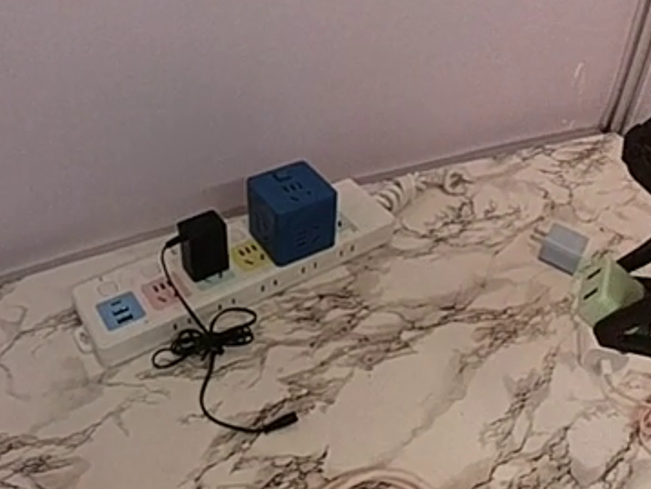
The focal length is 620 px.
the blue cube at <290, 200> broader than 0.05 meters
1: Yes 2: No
1
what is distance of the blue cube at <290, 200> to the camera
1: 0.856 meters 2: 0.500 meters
2
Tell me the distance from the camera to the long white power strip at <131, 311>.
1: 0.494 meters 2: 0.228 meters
1
